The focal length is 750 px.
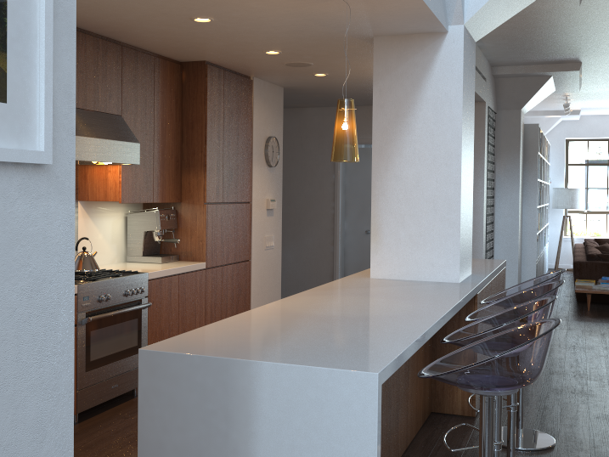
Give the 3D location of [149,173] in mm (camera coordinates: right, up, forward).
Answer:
(-1185, 418, 5699)

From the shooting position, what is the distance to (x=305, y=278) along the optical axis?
951 cm

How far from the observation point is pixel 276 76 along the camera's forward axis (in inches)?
272

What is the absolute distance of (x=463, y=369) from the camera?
247 centimetres

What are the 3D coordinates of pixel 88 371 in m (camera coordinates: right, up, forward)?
(-1.34, -0.89, 4.68)

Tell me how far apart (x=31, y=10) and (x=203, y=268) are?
5.04 meters

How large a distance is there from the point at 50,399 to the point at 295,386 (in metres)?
1.38

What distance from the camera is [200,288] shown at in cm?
606

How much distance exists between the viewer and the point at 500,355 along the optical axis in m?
2.41

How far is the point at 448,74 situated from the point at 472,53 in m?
0.50

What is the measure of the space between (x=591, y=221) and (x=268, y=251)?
975 centimetres

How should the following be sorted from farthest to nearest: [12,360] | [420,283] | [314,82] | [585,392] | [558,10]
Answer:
[314,82] > [558,10] > [585,392] > [420,283] > [12,360]

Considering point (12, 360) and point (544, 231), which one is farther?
point (544, 231)

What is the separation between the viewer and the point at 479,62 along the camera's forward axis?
805 centimetres

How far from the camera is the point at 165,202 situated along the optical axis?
19.5 feet

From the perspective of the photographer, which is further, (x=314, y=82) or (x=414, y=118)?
(x=314, y=82)

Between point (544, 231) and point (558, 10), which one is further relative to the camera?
point (544, 231)

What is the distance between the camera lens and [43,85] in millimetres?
1186

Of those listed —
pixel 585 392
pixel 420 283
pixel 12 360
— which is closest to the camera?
pixel 12 360

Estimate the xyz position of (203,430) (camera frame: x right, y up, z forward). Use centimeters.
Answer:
(-36, -71, 268)

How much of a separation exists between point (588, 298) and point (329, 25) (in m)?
6.23

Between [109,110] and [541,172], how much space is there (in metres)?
8.03

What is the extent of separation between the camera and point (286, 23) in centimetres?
470
